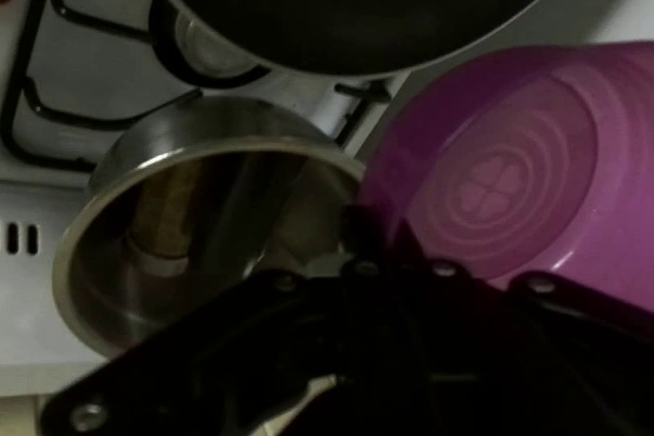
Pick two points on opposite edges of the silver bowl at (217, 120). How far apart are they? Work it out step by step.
Actual size ≈ 14.1 cm
Edge pixels: (52, 271), (331, 138)
Apparent size = √((331 − 52)² + (271 − 138)²) = 309 px
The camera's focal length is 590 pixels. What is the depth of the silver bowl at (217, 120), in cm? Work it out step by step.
Distance from the camera = focal length × actual size ÷ apparent size = 590 × 14.1 ÷ 309 = 26.9 cm
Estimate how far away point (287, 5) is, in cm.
27.7
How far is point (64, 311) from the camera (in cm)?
28.4
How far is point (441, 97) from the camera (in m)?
0.158
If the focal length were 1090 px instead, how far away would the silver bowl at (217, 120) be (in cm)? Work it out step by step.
Distance from the camera = focal length × actual size ÷ apparent size = 1090 × 14.1 ÷ 309 = 49.7 cm
